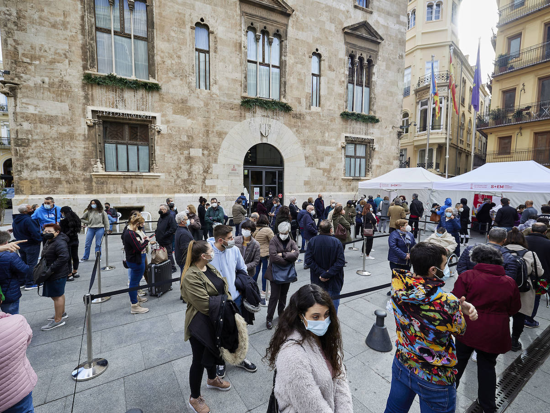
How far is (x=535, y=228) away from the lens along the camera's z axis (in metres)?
5.09

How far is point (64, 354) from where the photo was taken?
13.0ft

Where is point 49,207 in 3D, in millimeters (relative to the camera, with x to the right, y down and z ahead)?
(-5999, 24, 7151)

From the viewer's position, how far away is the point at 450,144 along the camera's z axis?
2882 cm

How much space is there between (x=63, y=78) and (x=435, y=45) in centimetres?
3267

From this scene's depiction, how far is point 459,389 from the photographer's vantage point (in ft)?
11.2

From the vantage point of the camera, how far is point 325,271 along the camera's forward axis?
4.41 m

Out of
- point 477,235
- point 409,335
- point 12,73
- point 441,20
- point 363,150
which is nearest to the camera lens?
point 409,335

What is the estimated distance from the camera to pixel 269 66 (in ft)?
50.6

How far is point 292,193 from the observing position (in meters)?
16.4

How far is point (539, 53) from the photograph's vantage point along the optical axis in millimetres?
20277

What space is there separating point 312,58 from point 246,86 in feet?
16.1

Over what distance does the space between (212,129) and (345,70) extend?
9716 mm

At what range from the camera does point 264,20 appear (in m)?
14.8

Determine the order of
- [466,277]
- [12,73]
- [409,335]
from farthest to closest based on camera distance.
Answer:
[12,73] > [466,277] > [409,335]

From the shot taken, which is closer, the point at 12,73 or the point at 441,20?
the point at 12,73

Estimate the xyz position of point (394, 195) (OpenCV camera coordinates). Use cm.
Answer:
(798, -73, 1808)

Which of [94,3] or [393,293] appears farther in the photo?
[94,3]

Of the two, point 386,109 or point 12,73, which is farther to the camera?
point 386,109

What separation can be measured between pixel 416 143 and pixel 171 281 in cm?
3092

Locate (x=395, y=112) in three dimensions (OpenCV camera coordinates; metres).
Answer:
(8.66, -6.73, 19.47)

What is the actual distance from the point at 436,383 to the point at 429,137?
3025cm

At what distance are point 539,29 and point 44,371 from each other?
1272 inches
